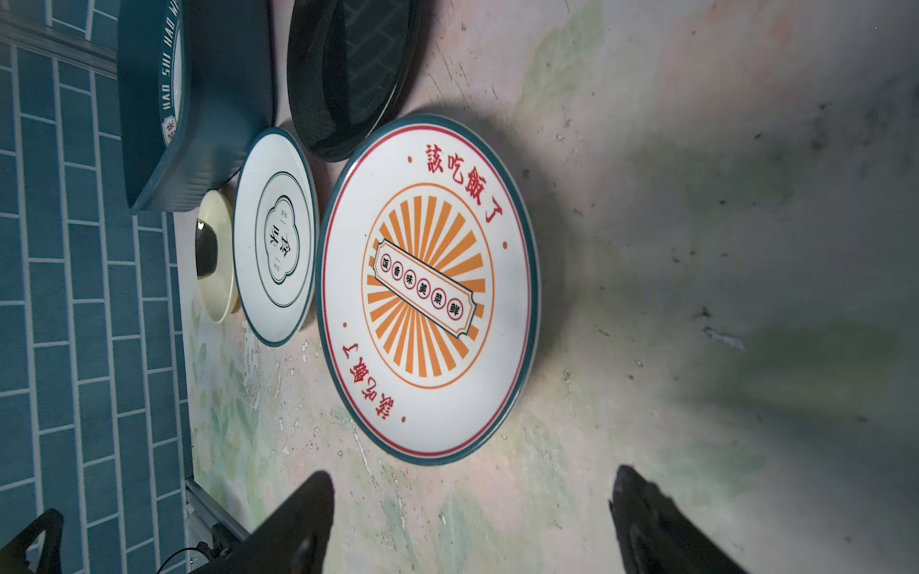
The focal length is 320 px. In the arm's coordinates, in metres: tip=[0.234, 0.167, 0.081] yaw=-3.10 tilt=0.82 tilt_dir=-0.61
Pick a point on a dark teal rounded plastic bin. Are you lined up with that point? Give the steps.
Dark teal rounded plastic bin: pixel (225, 100)
Spot straight below the gripper: (562, 416)
Offset right in the image ≈ -0.270 m
Offset up in the image ≈ 0.208 m
Image right, in the arm's axes = (cos(yaw), sin(yaw)) = (cos(-3.10), sin(-3.10)) = (-0.999, -0.042)
Image up, in the arm's axes = (-sin(yaw), cos(yaw)) = (0.042, -0.999)
Move = offset right · image right + offset up · image up = -0.270 · (-0.999, -0.042) + 0.208 · (0.042, -0.999) = (0.278, -0.196) m
New position = tip + move = (0.234, 0.167) + (0.278, -0.196) = (0.512, -0.029) m
Length of the move = √(0.278² + (-0.196)²) = 0.340 m
Lined up (within 0.02 m)? 0.340 ≥ 0.02, so no
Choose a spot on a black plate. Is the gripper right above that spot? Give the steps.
Black plate: pixel (352, 38)
Spot straight below the gripper: (562, 416)
Offset right in the image ≈ -0.144 m
Offset up in the image ≈ 0.220 m
Image right, in the arm's axes = (cos(yaw), sin(yaw)) = (cos(-3.10), sin(-3.10)) = (-0.999, -0.042)
Image up, in the arm's axes = (-sin(yaw), cos(yaw)) = (0.042, -0.999)
Move = offset right · image right + offset up · image up = -0.144 · (-0.999, -0.042) + 0.220 · (0.042, -0.999) = (0.153, -0.214) m
New position = tip + move = (0.234, 0.167) + (0.153, -0.214) = (0.387, -0.047) m
Length of the move = √(0.153² + (-0.214)²) = 0.263 m
Lined up (within 0.02 m)? 0.263 ≥ 0.02, so no
